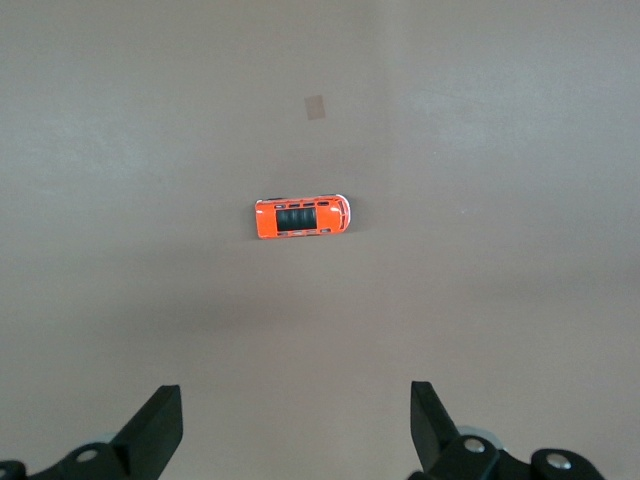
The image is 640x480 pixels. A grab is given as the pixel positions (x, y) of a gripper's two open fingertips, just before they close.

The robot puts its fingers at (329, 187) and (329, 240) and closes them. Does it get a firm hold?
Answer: Yes

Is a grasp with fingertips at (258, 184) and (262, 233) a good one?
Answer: No

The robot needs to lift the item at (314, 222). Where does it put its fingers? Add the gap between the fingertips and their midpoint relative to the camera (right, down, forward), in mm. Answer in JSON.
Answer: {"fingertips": [[302, 189], [306, 240]], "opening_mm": 68, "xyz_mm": [-24, -38, 516]}

